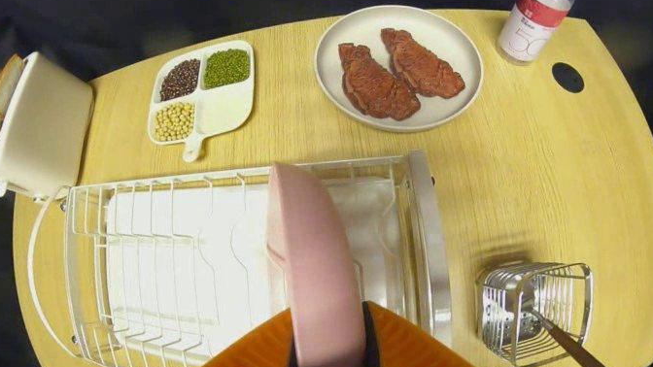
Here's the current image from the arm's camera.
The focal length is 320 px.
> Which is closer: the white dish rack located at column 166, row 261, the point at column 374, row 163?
the point at column 374, row 163
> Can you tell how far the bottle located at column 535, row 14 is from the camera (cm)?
23.5 centimeters
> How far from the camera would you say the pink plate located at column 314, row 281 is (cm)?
10.6 centimeters
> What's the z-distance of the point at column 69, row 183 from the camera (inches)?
13.7 inches
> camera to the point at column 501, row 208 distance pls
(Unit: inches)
11.5 inches
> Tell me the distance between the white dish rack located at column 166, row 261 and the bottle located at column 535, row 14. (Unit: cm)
51.1 centimeters
